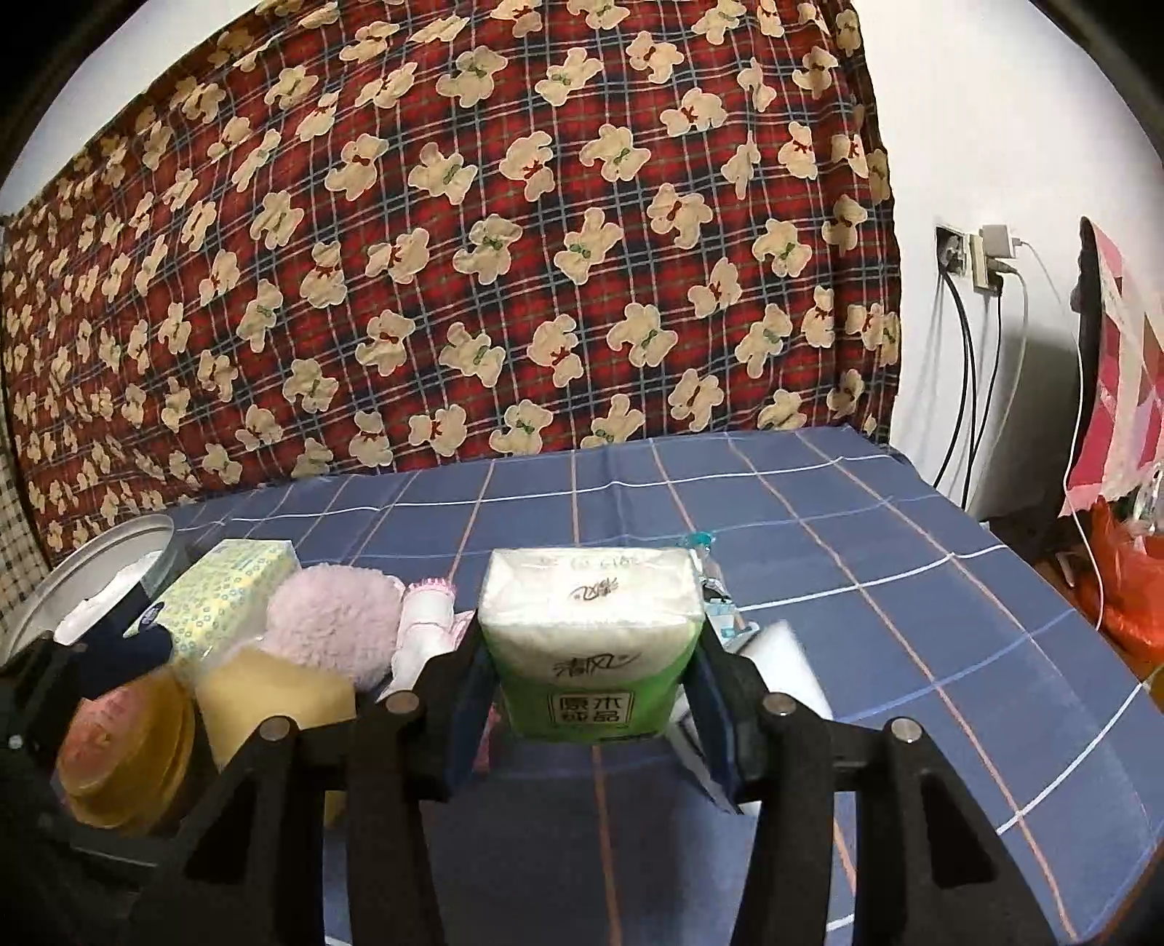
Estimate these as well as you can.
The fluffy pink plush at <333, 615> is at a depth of 16.3 centimetres.
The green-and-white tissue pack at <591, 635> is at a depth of 9.0 centimetres.
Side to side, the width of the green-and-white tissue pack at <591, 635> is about 4.6 centimetres.
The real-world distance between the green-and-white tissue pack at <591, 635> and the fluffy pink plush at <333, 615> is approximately 13.3 centimetres.
